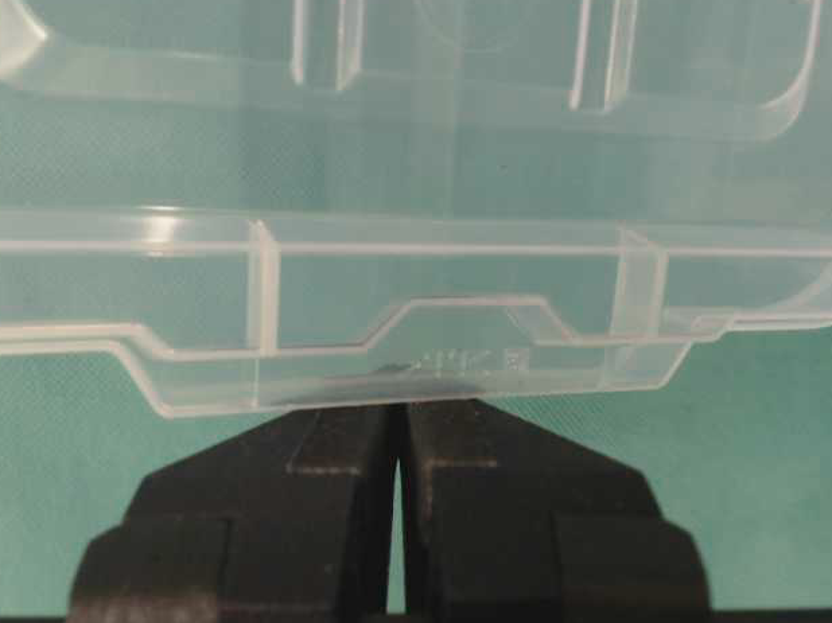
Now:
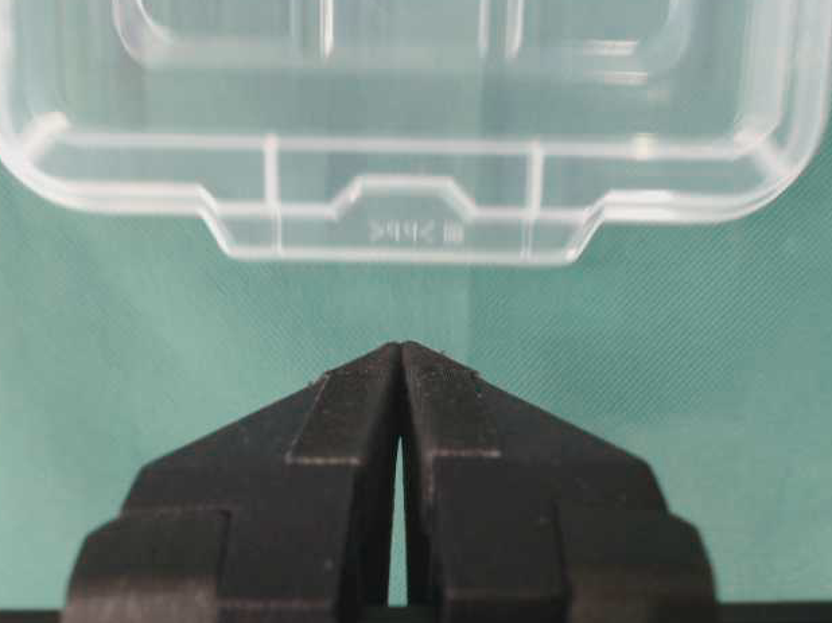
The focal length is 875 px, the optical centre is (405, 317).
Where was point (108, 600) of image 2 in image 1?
on the gripper
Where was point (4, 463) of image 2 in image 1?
out of view
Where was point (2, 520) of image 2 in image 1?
out of view
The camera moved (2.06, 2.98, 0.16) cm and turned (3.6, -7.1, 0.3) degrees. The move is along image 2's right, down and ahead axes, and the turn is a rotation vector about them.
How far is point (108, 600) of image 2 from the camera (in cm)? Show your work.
Match in image 1: it moves with the camera, so can't triangulate
Depth by eye ≈ 6.8 cm
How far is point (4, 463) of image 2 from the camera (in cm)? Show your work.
Match in image 1: out of view, so can't triangulate
Depth by eye ≈ 23.0 cm
